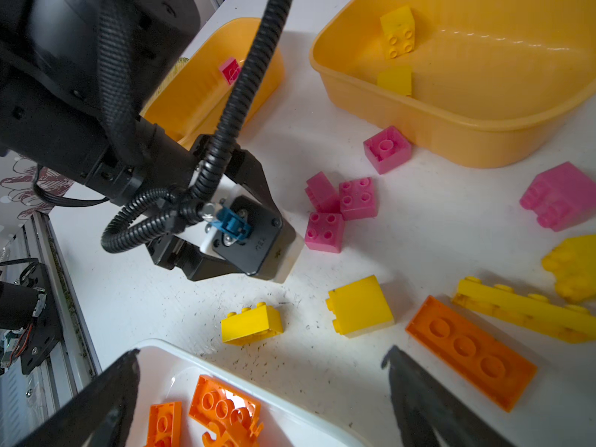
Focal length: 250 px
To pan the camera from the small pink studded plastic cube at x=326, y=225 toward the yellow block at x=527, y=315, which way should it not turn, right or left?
left
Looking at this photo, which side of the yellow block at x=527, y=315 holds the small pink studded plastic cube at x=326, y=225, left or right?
left
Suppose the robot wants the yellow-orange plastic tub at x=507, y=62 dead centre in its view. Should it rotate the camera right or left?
right
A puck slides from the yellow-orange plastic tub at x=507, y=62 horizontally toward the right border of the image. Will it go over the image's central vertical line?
no
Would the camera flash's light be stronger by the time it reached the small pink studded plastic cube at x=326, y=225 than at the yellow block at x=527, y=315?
no
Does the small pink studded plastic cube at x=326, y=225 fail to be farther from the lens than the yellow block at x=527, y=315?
no
